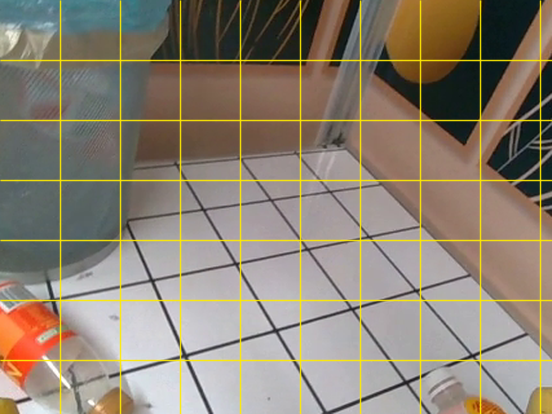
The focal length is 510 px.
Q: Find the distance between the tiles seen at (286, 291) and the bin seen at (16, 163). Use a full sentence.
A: The estimated distance from the bin seen at (16, 163) to the tiles seen at (286, 291) is 12.0 in.
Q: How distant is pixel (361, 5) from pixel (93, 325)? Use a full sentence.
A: The 3D distance between pixel (93, 325) and pixel (361, 5) comes to 23.9 in.
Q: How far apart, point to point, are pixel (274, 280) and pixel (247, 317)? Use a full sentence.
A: Pixel (247, 317) lies at a distance from pixel (274, 280) of about 2.7 in.
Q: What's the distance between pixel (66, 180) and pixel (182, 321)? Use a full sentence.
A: The Euclidean distance from pixel (66, 180) to pixel (182, 321) measures 6.9 in.
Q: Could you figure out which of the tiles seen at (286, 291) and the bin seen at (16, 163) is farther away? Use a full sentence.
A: Of the two, the tiles seen at (286, 291) and the bin seen at (16, 163), the farther is the tiles.
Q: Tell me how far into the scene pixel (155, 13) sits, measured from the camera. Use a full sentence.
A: Along the camera's viewing axis, pixel (155, 13) is 15.7 in out.
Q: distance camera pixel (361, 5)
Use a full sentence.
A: Pixel (361, 5) is at a depth of 31.3 in.
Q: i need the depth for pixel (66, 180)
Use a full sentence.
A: The camera sees pixel (66, 180) at a depth of 17.4 in.
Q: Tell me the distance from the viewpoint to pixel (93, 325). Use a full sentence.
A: In camera coordinates, pixel (93, 325) has a depth of 18.7 in.
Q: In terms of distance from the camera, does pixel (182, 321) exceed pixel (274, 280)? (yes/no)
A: No.
